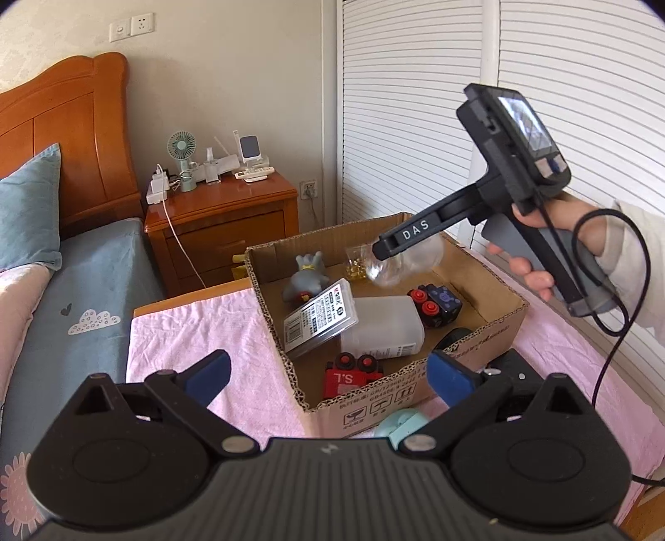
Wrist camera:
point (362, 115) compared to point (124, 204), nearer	Point (124, 204)
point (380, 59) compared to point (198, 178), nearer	Point (380, 59)
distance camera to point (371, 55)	34 in
